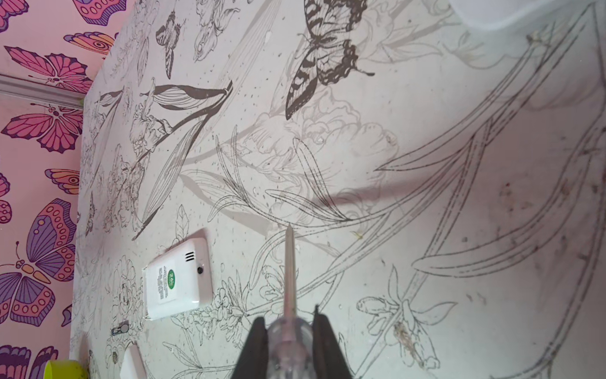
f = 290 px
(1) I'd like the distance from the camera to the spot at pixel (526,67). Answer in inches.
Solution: About 4.4 inches.
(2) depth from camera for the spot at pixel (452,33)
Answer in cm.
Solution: That's 12.8 centimetres.
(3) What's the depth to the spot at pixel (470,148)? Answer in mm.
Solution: 122 millimetres from the camera.
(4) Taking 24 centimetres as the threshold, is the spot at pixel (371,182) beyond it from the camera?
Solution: no
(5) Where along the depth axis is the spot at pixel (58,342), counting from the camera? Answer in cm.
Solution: I'd estimate 66.5 centimetres.
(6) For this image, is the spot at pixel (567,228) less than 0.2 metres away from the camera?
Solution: yes
